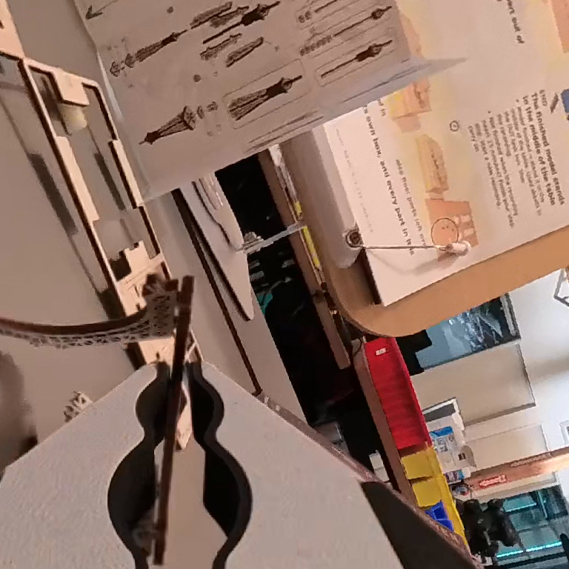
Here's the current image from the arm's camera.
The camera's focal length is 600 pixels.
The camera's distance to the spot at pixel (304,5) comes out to 374 mm.
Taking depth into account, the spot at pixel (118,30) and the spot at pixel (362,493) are 355 mm apart.
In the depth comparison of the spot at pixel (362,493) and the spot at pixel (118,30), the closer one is the spot at pixel (362,493).
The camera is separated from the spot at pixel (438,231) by 451 mm.
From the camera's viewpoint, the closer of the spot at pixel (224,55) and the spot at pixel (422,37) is the spot at pixel (224,55).
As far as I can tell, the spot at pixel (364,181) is 428 mm from the camera.
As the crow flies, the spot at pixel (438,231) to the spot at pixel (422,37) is 124 mm.
